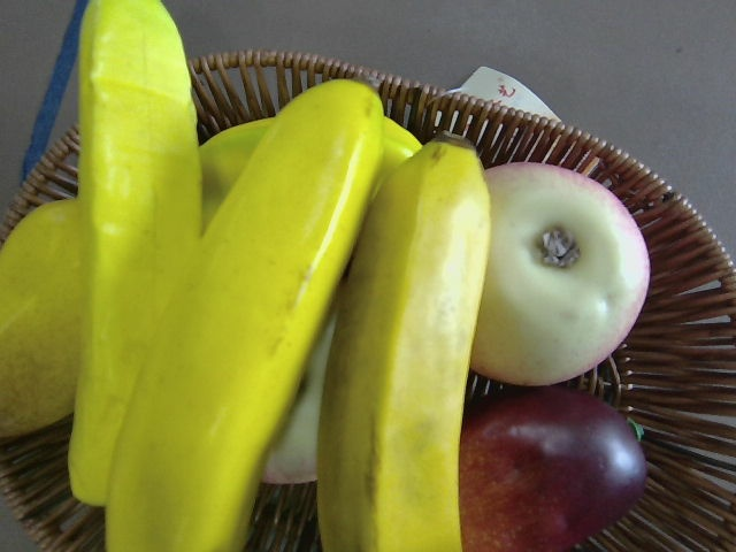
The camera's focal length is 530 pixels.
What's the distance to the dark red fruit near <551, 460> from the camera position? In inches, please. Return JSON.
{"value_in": 7.0}

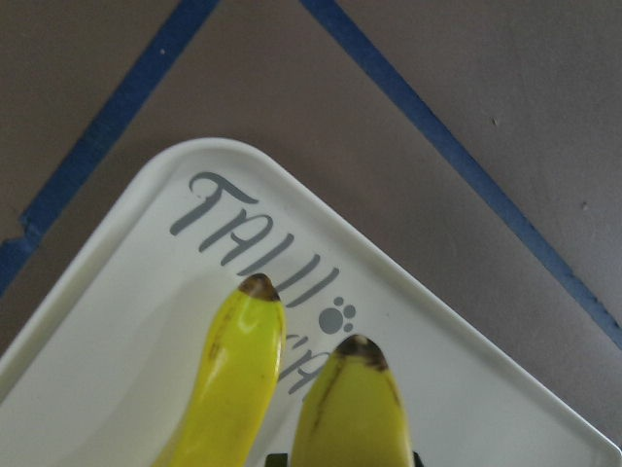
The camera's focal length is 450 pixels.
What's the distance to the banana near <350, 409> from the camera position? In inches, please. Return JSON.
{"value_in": 5.3}

